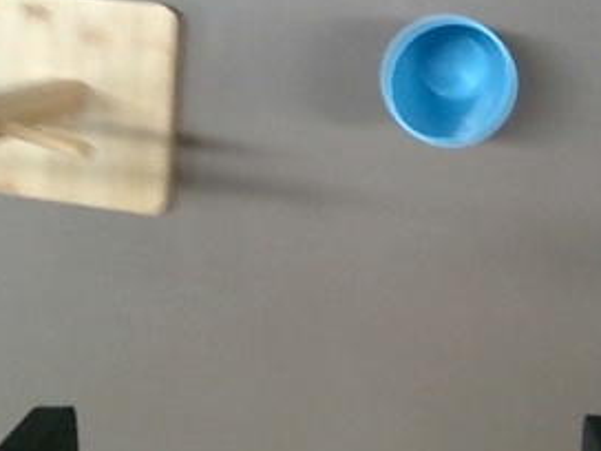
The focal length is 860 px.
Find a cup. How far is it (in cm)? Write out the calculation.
Location: (447, 80)
Endpoints: (381, 81), (518, 81)
Apparent size = 518 - 381 = 137 px
Real size ≈ 9.4 cm
Depth = focal length × real size / apparent size = 860 × 9.4 / 137 = 59.0 cm
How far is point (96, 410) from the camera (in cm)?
70.3
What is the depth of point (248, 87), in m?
0.640
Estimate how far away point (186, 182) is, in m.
0.659
